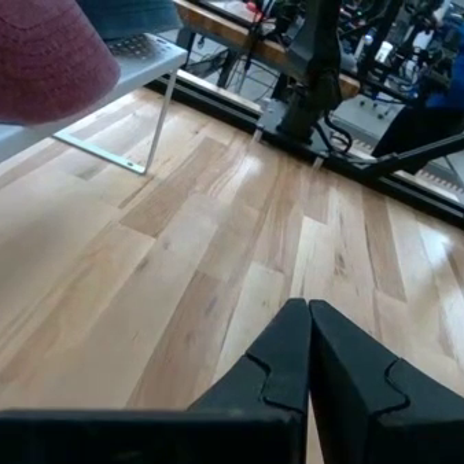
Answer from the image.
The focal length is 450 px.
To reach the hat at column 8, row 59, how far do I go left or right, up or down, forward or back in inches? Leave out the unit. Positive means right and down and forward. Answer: [-4.7, -2.7, 4.1]
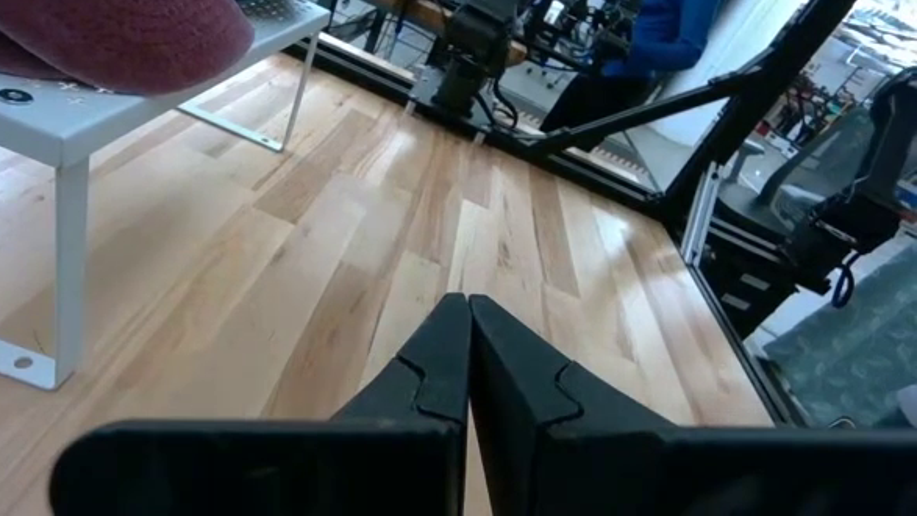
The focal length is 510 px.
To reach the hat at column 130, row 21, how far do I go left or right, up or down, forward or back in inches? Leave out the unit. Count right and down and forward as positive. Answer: [-4.6, -2.7, 4.1]
